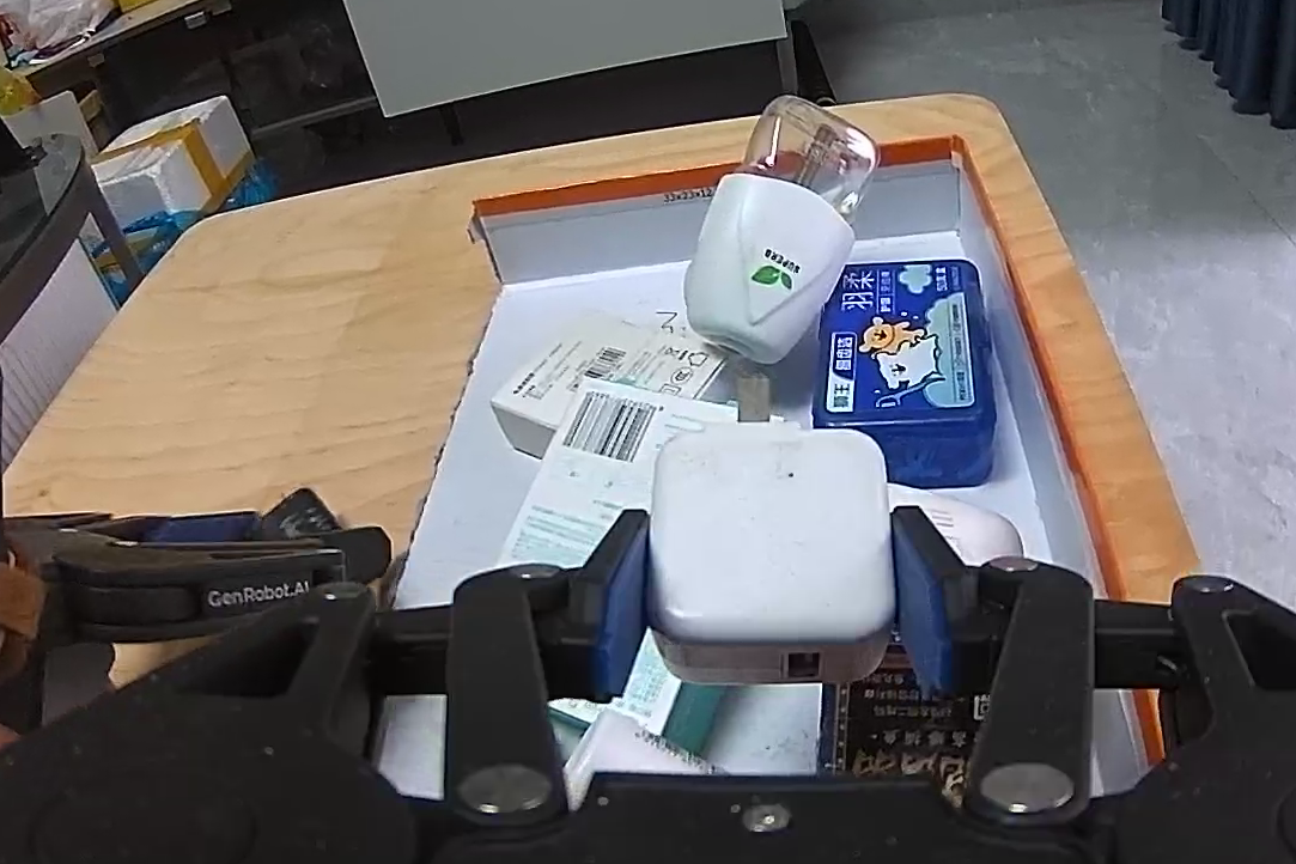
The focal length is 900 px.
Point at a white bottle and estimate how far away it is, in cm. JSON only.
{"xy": [776, 241], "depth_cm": 31.1}
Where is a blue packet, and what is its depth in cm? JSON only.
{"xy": [902, 327], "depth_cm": 31.4}
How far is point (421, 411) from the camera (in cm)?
37.2
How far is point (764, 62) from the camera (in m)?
1.535
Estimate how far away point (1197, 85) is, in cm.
134.1
